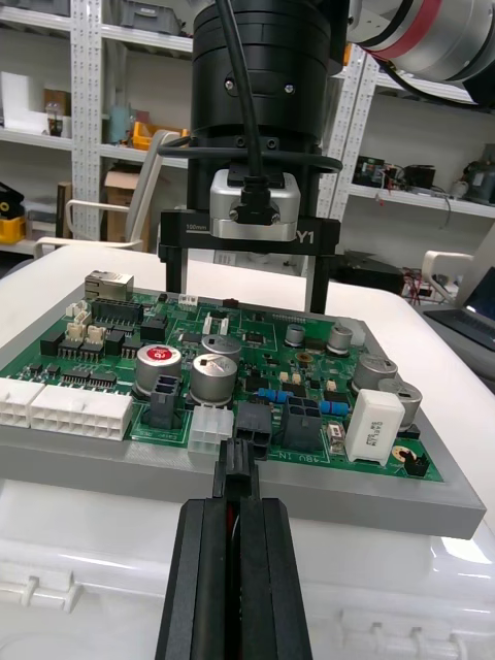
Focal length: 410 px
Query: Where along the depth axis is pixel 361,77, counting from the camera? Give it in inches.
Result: approx. 81.7 inches
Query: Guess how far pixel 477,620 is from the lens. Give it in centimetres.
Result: approx. 15.4 centimetres
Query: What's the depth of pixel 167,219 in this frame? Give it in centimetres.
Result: approx. 28.1 centimetres
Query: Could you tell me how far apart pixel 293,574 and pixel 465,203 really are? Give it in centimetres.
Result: approx. 290.0 centimetres
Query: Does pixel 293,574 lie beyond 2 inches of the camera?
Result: yep
